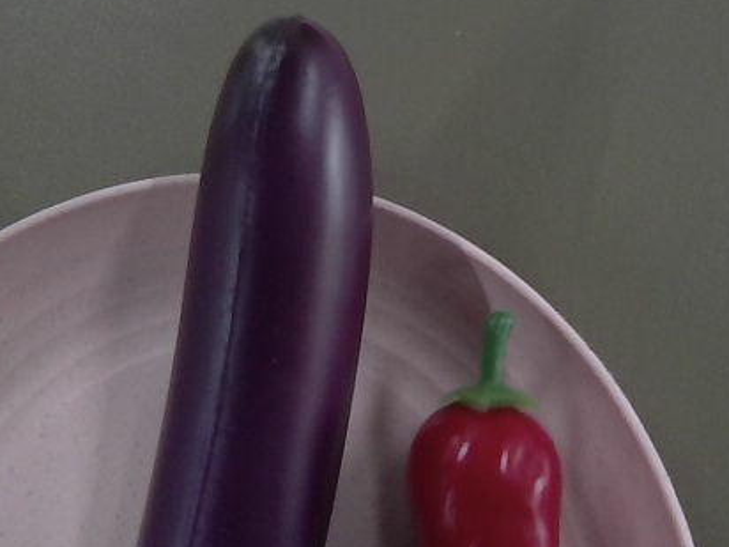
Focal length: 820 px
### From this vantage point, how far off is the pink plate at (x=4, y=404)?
8.9 inches

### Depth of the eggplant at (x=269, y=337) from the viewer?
7.3 inches

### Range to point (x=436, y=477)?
7.7 inches

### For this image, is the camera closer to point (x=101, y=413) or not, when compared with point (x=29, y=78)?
Yes

